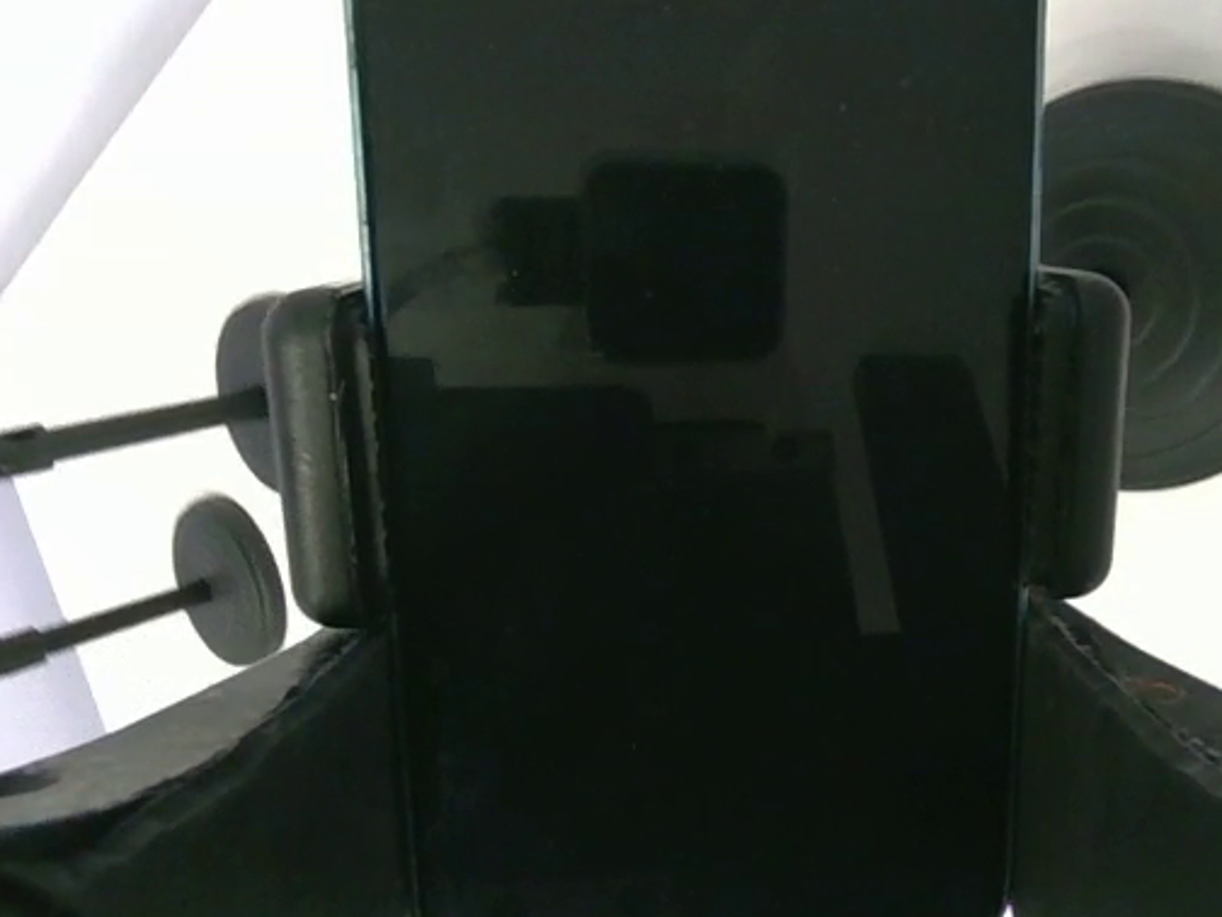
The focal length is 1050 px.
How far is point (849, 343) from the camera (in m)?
0.107
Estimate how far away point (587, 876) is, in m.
0.113
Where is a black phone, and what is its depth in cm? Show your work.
Location: (699, 57)
Endpoints: (384, 430), (1017, 430)
Size in the image = 1017 - 384 = 633 px
Real size ≈ 6.5 cm
Depth = focal length · real size / size in the image = 1050 · 6.5 / 633 = 10.8 cm
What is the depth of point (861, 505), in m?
0.110
